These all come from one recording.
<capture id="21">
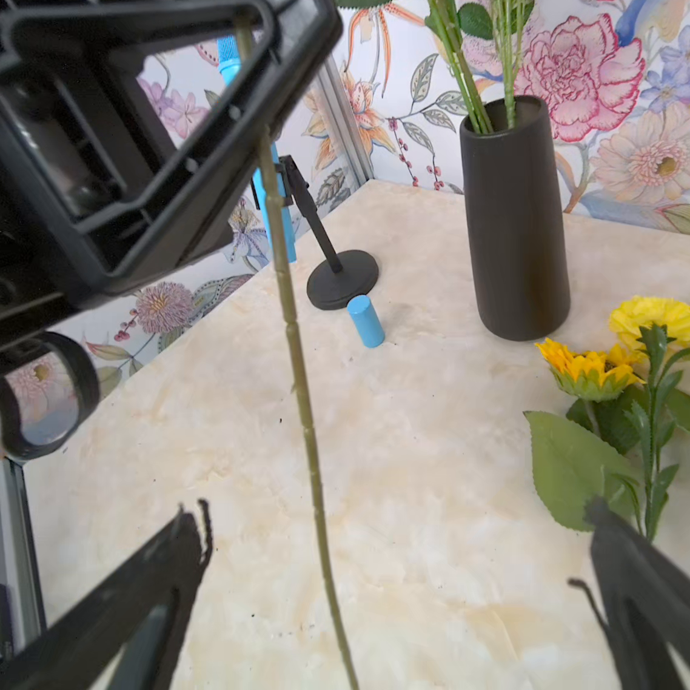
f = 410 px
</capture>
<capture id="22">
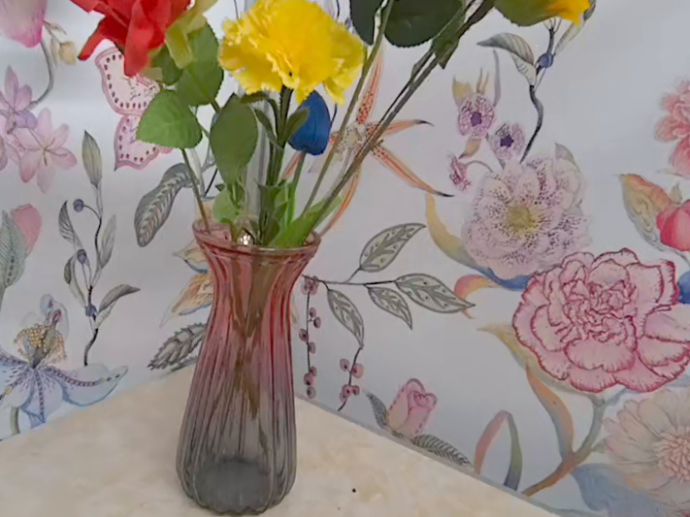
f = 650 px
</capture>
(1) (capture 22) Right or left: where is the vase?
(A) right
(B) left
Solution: B
